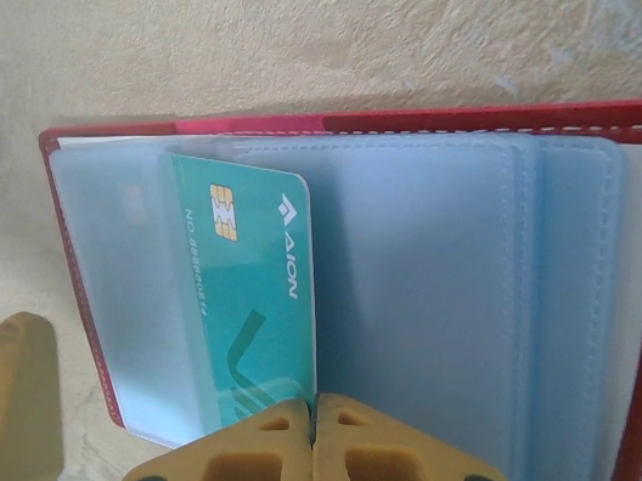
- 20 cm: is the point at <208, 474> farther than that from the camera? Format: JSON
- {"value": false}
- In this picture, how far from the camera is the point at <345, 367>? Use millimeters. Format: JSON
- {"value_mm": 97}
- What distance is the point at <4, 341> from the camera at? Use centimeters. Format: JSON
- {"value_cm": 9.7}
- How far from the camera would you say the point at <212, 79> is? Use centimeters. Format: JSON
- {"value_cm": 10.4}
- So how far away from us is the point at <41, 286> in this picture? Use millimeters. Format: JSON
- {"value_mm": 188}
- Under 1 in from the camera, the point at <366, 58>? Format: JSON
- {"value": false}
